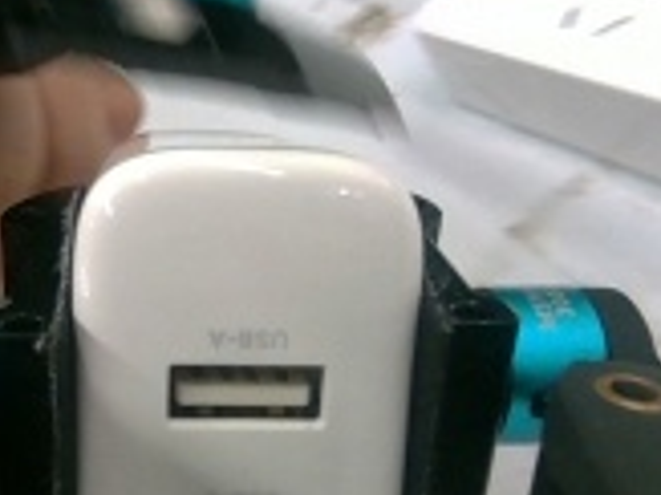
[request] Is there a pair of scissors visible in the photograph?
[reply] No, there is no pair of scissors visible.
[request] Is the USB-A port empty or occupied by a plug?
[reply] Empty, with no plug inserted
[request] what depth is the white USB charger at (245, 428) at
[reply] 9.0 centimeters from the camera.
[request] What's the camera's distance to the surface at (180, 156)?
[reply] Depth: 8.7 centimeters.
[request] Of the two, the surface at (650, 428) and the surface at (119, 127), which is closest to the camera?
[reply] I'd say the surface at (650, 428).
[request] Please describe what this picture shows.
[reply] A glossy white device with a USB-A port is held between black gripper parts, with a blurred hand at the left and a teal and black component at the right.
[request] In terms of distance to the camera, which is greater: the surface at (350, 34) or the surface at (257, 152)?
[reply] I think the surface at (350, 34).
